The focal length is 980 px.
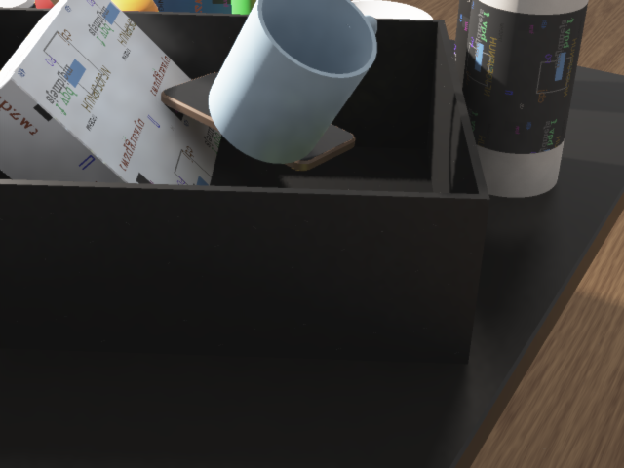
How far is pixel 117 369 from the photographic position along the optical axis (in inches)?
24.02

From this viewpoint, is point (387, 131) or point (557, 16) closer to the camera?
point (557, 16)

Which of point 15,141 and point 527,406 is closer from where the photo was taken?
point 15,141

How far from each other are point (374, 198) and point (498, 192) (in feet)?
0.891

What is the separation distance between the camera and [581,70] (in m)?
1.041

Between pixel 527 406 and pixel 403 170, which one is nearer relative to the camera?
pixel 403 170

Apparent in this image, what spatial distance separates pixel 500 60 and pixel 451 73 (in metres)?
0.057

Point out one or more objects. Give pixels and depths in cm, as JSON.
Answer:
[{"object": "mug", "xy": [284, 90], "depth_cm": 61.3}, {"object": "box", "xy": [97, 104], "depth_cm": 66.5}]

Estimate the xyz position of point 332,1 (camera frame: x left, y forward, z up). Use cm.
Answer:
(-1.4, 65.3, 15.5)

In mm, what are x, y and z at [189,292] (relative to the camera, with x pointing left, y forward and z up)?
(75, 598, -35)

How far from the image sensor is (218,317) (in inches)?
23.91

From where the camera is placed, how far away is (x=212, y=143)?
2.544 feet

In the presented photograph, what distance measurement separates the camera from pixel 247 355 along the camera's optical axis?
0.622 meters

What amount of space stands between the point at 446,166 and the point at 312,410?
0.761ft

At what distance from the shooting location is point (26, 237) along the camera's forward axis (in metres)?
0.580

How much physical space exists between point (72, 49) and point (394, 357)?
30.7 centimetres

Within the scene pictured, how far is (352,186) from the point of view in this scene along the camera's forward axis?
31.85 inches

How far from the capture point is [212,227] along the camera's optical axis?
0.573 metres
